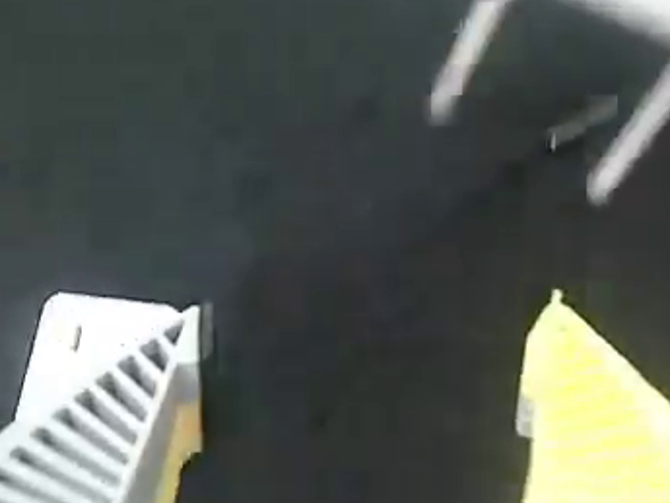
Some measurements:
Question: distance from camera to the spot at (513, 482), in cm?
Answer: That's 21.0 centimetres.

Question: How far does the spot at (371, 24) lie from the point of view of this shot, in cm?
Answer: It's roughly 27.7 centimetres from the lens.

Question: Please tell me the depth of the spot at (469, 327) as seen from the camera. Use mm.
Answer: It's about 228 millimetres away.

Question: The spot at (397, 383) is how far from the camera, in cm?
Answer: Looks like 21.9 centimetres.

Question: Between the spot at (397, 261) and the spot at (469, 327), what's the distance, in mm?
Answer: Approximately 25 millimetres.

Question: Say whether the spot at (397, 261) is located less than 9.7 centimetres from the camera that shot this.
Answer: No.

